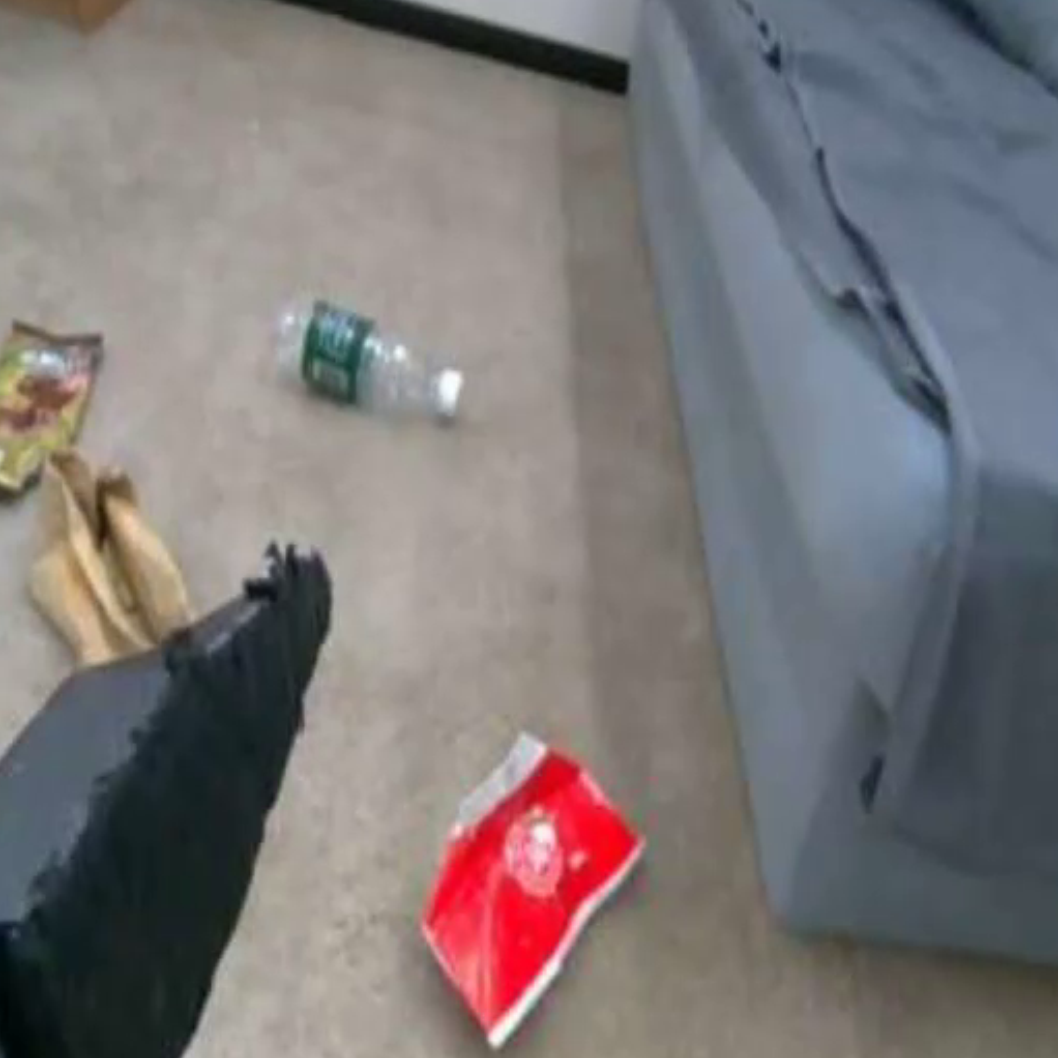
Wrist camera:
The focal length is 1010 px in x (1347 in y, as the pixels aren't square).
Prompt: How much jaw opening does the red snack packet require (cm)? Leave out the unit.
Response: 9.4

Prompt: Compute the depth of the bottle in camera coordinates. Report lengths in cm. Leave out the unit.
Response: 93.7

